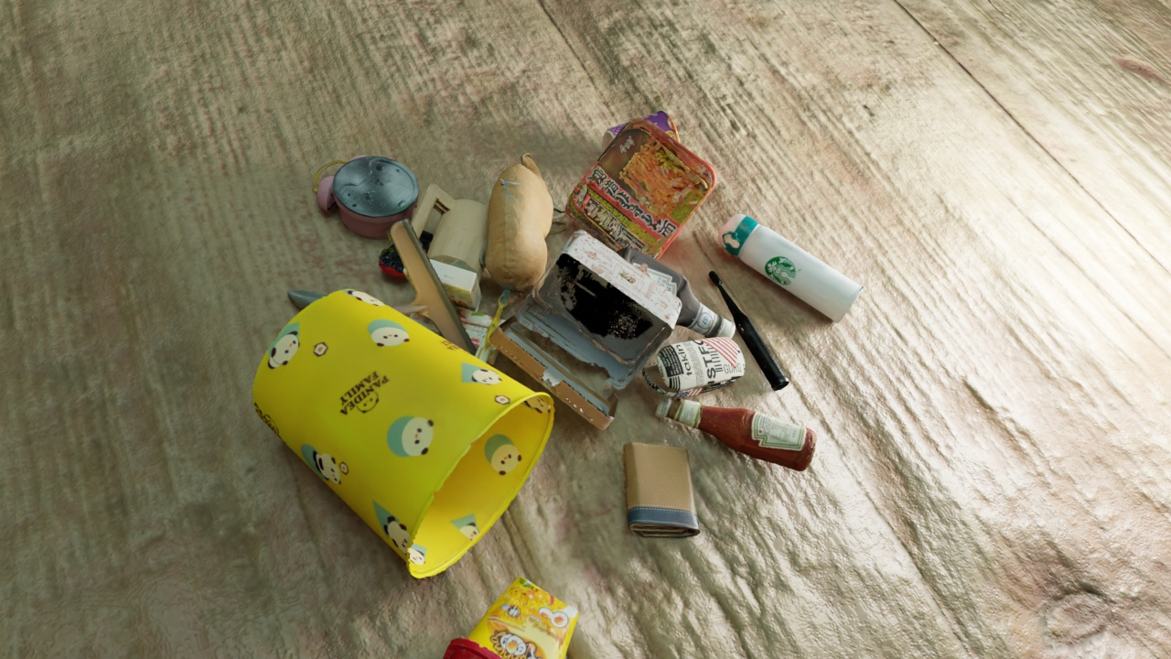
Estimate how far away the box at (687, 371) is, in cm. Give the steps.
Opposite edges: (643, 375), (743, 356)
Actual size across the line of sight: about 13.6 cm
Size in the image = sqrt((743 - 643)^2 + (375 - 356)^2) = 102 px
Focal length: about 840 px
Depth = focal length * actual size / size in the image = 840 * 13.6 / 102 = 112.0 cm
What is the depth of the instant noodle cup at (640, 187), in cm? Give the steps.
Opposite edges: (677, 139), (601, 241)
Actual size across the line of sight: about 18.9 cm
Size in the image = sqrt((677 - 601)^2 + (241 - 139)^2) = 127 px
Depth = focal length * actual size / size in the image = 840 * 18.9 / 127 = 125.0 cm
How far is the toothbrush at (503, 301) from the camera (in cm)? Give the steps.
Opposite edges: (505, 289), (485, 362)
Actual size across the line of sight: about 9.5 cm
Size in the image = sqrt((505 - 485)^2 + (362 - 289)^2) = 76 px
Depth = focal length * actual size / size in the image = 840 * 9.5 / 76 = 105.0 cm
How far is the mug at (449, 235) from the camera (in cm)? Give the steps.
Opposite edges: (413, 214), (485, 242)
Actual size across the line of sight: about 10.6 cm
Size in the image = sqrt((485 - 413)^2 + (242 - 214)^2) = 77 px
Depth = focal length * actual size / size in the image = 840 * 10.6 / 77 = 115.6 cm
